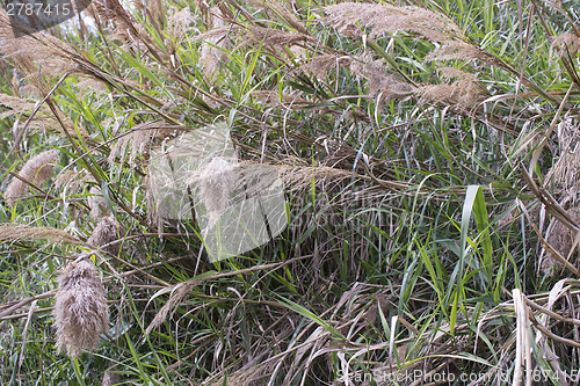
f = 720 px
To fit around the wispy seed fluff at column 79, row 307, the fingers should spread fifteen centimetres.
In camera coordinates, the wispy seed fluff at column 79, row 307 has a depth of two hundred seven centimetres.
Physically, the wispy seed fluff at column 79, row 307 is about thirty centimetres in length.
